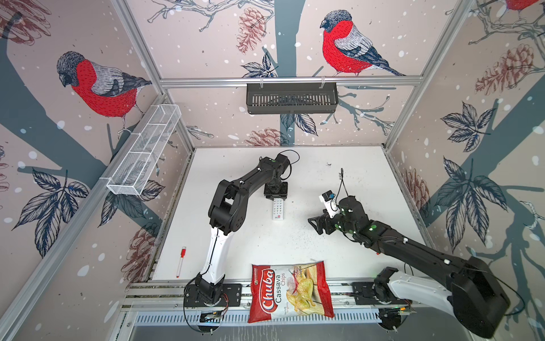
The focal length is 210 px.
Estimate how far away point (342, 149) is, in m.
1.268
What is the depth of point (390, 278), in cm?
64.2
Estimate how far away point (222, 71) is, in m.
0.944
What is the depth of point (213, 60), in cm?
92.1
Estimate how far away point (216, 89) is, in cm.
104.0
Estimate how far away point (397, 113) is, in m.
1.108
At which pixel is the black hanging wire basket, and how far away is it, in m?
(260, 99), 0.973 m
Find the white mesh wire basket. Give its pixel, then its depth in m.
(135, 166), 0.749 m
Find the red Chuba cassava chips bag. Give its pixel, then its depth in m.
(278, 292), 0.714 m
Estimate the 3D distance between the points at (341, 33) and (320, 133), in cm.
53.1
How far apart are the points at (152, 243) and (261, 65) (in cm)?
94.1
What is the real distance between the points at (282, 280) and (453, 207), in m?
0.705
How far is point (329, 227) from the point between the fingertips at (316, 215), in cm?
10.8
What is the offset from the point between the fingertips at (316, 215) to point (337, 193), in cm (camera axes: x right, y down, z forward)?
6.0, -10.4, -10.2
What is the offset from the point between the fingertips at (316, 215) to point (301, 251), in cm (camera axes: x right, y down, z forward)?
-6.0, 15.3, 1.1
